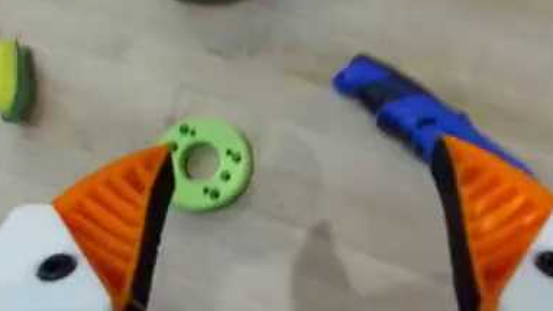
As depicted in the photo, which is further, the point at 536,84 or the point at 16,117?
the point at 16,117

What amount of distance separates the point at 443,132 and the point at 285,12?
205mm

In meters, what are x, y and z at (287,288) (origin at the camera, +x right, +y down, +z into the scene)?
(0.010, 0.115, 0.468)

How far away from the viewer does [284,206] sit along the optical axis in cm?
48.5

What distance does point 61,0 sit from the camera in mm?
571

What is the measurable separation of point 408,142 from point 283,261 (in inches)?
6.05

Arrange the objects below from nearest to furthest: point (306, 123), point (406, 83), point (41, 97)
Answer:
point (406, 83) < point (306, 123) < point (41, 97)

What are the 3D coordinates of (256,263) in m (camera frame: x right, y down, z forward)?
(-0.017, 0.096, 0.476)

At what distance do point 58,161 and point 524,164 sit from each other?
437 millimetres

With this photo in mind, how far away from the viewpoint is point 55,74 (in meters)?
0.549

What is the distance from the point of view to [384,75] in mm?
463

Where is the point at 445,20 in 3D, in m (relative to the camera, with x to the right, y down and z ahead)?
(0.166, -0.133, 0.510)

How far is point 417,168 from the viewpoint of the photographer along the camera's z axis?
0.478 m

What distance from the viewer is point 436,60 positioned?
1.644 feet

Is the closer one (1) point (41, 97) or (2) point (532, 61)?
(2) point (532, 61)

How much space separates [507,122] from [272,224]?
0.234 meters

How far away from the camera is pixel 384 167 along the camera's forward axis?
1.581 feet

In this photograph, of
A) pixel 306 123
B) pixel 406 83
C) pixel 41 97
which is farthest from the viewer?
pixel 41 97

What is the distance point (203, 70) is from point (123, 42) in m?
0.093

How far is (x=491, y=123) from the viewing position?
1.573ft

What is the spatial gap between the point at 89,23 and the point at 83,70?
2.10 inches

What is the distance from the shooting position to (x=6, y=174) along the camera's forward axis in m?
0.528

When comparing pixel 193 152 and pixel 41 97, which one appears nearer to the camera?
pixel 193 152
